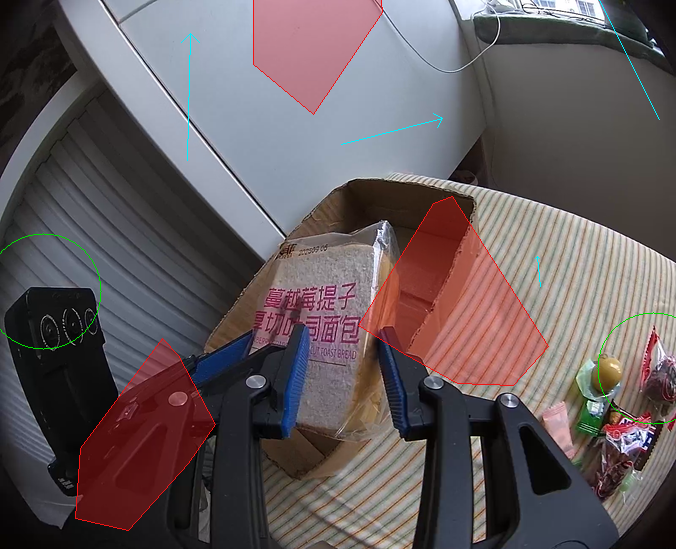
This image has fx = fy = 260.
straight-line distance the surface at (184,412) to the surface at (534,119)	75.5 centimetres
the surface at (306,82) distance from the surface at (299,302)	26.7 centimetres
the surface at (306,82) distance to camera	25.2 centimetres
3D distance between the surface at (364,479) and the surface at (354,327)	14.6 centimetres
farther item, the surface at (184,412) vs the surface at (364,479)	The surface at (364,479)
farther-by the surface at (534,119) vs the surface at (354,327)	31.4 centimetres
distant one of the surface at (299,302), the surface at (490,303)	The surface at (490,303)
